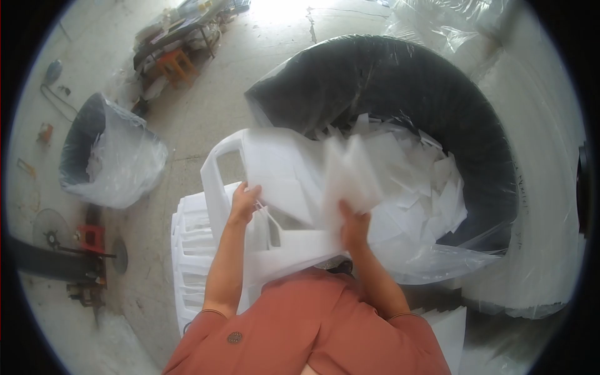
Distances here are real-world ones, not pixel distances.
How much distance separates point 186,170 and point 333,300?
1.81 metres

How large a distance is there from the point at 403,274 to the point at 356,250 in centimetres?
41.3

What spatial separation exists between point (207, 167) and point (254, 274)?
43.2cm

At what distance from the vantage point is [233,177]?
157.0cm

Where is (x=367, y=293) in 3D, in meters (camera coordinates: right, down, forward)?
(0.153, 0.228, 0.355)

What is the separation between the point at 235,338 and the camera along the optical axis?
197 mm

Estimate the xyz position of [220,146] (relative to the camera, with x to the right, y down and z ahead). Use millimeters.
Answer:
(-286, -155, 659)

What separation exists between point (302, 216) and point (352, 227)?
0.17 metres

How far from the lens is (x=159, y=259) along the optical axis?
136.5cm

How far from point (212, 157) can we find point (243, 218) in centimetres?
32.6

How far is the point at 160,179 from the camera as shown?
1.59 meters

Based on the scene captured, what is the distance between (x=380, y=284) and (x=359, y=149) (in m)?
0.29

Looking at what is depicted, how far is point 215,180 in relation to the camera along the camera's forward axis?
0.63 metres

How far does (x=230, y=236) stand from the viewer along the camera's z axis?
1.424ft

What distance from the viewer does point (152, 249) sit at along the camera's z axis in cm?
139.0

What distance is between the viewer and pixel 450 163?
783 mm

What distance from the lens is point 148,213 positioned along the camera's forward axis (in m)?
1.48

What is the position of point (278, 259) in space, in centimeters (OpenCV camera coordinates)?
(-4.7, 17.5, 44.9)
